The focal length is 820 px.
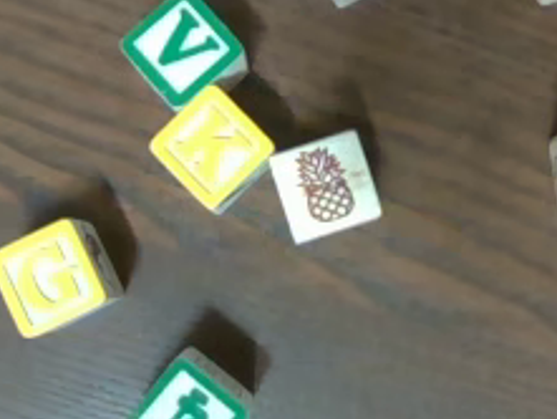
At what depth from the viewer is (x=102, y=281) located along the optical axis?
10.60 inches

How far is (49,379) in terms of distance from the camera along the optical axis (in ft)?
0.966

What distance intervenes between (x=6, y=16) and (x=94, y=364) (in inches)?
5.13

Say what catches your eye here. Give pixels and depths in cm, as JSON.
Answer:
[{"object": "pineapple cube", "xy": [328, 185], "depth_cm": 26.6}]

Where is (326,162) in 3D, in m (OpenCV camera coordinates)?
(0.016, -0.015, 0.267)

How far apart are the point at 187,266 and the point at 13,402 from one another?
0.079 m

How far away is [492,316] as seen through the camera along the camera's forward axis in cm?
29.3

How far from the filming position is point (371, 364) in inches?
11.53

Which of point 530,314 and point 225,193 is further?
point 530,314

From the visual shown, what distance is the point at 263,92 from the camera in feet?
0.982

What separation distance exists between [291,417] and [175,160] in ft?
0.331

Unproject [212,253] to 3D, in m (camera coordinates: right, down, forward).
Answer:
(-0.023, 0.016, 0.296)

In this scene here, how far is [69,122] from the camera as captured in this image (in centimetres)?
30.0

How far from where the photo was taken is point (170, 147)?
26.9cm

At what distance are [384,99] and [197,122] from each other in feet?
0.237

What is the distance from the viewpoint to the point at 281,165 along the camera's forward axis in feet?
0.876
